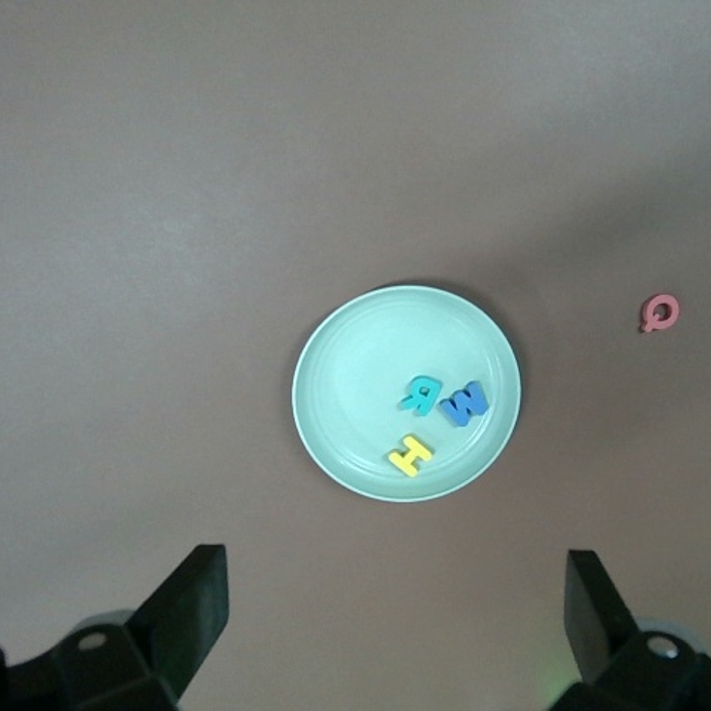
the green plate width: 20 cm
the small pink letter at (655, 322) camera distance: 53 cm
measured depth of the green plate: 51 cm
